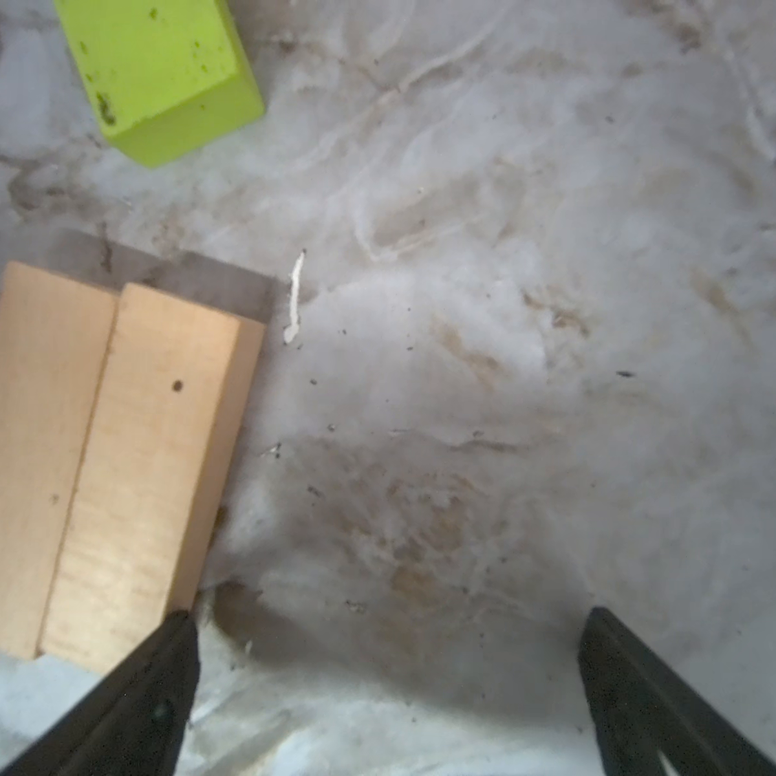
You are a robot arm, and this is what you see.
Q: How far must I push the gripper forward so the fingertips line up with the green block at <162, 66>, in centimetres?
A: About 3.7 centimetres along the axis.
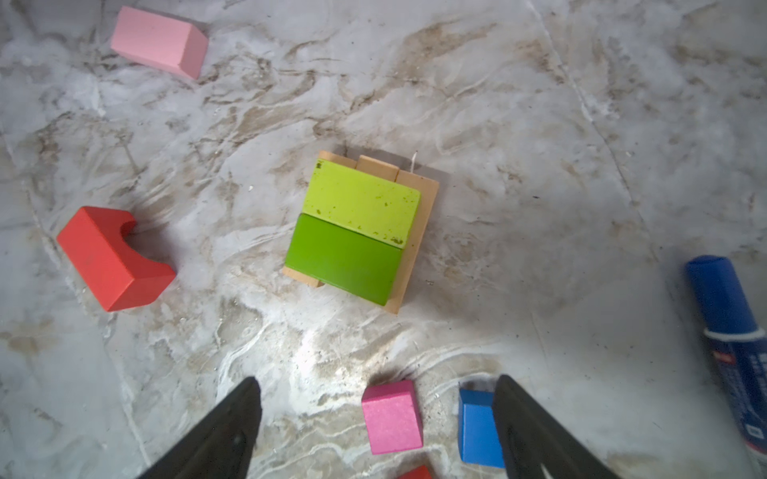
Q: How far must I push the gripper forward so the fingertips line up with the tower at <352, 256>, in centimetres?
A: About 6.2 centimetres along the axis.
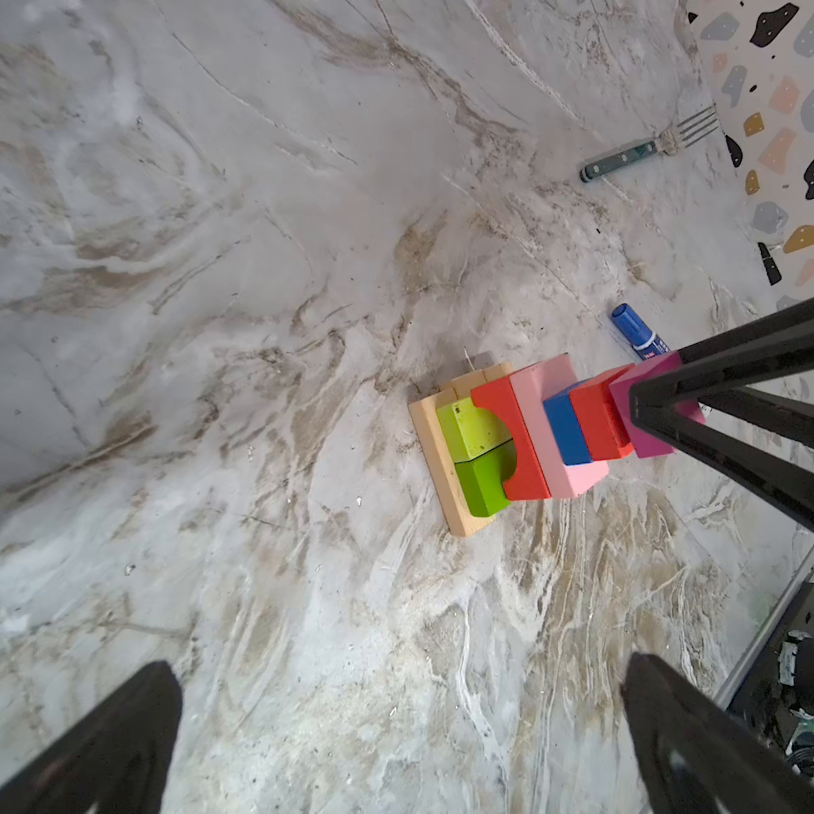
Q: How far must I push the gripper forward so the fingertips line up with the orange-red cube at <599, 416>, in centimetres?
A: About 10.8 centimetres along the axis.
